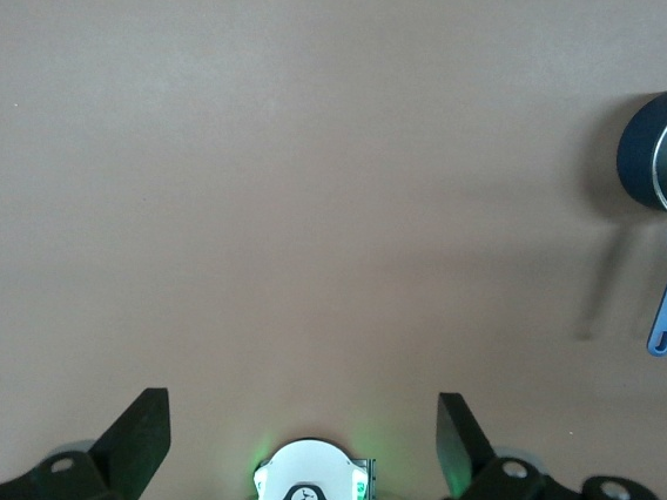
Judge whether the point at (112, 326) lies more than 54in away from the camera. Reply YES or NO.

NO

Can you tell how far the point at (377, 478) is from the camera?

~30.1in

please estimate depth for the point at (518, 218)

~25.1in

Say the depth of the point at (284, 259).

~26.1in

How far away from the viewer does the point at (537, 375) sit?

~27.8in

